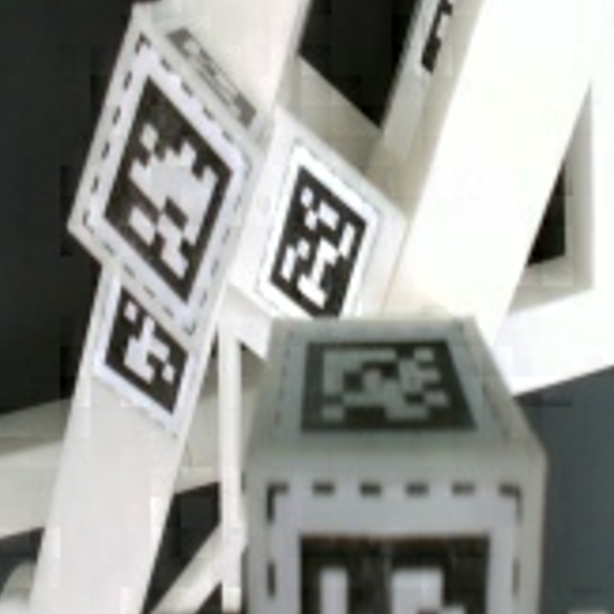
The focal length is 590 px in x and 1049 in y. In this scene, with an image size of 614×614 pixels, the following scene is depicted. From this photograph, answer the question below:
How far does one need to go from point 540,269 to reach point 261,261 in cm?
14.4

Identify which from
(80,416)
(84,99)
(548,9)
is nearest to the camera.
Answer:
(548,9)

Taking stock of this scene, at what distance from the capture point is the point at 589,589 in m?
0.281

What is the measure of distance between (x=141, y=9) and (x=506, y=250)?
97 millimetres

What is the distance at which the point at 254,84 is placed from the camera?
0.151m

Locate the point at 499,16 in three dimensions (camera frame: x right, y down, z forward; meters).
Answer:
(0.048, -0.041, 0.148)

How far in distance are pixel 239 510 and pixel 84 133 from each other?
130 mm

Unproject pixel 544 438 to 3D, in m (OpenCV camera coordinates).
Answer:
(0.110, 0.034, 0.270)

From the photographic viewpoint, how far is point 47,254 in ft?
0.867

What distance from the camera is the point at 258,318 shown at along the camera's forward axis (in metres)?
0.169

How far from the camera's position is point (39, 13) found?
0.249m

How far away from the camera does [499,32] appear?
14.9 centimetres

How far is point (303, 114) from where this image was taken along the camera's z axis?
0.809ft

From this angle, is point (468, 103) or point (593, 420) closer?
point (468, 103)

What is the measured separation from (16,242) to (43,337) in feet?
0.082

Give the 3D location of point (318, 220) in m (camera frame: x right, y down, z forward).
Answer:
(0.003, -0.013, 0.159)

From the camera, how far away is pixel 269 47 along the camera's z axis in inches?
5.91

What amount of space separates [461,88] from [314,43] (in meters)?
0.106

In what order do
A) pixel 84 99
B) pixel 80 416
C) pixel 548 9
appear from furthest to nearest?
pixel 84 99, pixel 80 416, pixel 548 9

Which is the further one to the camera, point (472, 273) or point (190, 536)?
point (190, 536)

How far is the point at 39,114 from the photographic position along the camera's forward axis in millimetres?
255

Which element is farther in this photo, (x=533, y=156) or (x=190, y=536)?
(x=190, y=536)

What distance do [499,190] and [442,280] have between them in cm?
2.0
